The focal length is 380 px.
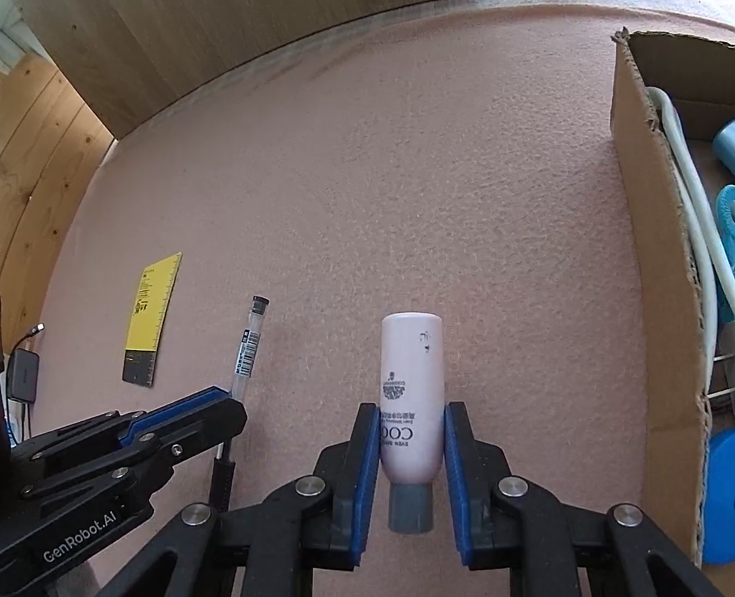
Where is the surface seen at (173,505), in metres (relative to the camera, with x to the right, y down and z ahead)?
(-0.125, 0.125, 0.187)

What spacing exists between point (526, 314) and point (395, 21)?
0.293m

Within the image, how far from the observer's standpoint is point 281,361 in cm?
18.6

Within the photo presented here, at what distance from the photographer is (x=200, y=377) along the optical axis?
208 millimetres

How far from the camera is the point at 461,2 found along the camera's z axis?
0.253 meters

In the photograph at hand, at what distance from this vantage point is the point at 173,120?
382mm

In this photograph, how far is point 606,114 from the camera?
15.9 cm

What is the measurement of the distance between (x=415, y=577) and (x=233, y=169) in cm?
28.5

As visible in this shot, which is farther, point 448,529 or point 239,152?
point 239,152

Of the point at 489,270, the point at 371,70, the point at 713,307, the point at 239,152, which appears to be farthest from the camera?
the point at 239,152

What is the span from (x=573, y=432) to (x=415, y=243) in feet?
0.360

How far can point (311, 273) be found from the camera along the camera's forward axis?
0.197 m

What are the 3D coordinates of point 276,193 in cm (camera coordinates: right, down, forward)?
(-5.9, -6.8, 23.3)

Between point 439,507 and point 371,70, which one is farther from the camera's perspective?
point 371,70

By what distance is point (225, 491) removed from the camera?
163 millimetres

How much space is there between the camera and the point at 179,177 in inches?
12.16

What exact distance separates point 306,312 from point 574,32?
0.862 feet

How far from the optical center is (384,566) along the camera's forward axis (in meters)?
0.130

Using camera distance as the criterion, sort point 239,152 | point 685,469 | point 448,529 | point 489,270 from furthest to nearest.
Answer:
point 239,152 > point 489,270 > point 448,529 > point 685,469

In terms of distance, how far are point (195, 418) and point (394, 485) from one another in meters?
0.091

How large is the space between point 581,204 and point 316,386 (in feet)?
0.492

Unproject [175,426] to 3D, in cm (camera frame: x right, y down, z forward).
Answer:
(-8.2, 5.2, 13.8)
